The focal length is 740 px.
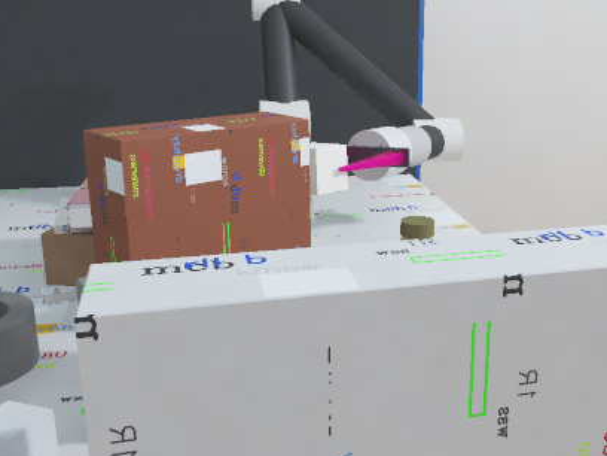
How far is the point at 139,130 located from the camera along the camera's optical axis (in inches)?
21.50

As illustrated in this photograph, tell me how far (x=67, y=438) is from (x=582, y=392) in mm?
398

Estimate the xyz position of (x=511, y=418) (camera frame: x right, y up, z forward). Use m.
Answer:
(0.090, -0.082, 0.314)

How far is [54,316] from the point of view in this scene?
0.797 metres

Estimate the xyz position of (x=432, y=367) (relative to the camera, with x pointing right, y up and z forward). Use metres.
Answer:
(0.053, -0.057, 0.300)

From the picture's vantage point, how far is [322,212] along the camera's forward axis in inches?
45.52

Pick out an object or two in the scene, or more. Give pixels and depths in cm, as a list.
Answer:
- block (11,444): 51.0 cm

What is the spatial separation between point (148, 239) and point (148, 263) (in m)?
0.217

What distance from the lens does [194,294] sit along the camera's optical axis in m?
0.286

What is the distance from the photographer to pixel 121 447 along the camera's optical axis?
0.286 metres

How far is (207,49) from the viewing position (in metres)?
1.304

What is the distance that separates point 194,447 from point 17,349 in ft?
1.386

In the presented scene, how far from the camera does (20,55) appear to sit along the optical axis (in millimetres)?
1276

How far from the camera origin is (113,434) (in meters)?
0.284
